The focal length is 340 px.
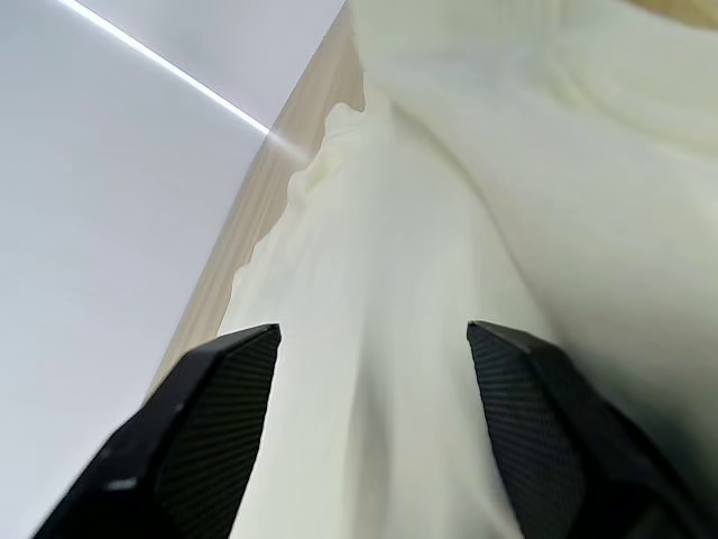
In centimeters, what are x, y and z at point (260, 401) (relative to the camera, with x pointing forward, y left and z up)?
(8.9, 2.8, -2.9)

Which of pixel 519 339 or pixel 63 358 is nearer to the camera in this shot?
pixel 519 339

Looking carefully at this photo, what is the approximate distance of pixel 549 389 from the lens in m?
0.061

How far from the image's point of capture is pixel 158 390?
0.063m

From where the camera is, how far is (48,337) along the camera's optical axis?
1.645ft

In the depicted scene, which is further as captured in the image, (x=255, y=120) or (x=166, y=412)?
(x=255, y=120)

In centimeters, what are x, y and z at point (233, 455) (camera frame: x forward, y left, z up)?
(7.3, 2.8, -3.5)

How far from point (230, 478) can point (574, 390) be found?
2.74 inches

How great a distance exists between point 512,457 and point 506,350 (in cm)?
2.3

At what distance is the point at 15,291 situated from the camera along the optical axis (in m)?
0.488

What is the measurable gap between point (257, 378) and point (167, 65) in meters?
0.916

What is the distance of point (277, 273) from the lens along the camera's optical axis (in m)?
0.333

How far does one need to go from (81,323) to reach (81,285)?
0.061 m

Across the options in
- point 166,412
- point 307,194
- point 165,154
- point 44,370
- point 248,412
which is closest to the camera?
point 166,412

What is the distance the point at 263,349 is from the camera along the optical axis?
9.0 centimetres

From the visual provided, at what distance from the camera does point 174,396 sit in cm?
6.1

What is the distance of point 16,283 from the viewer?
0.490 metres
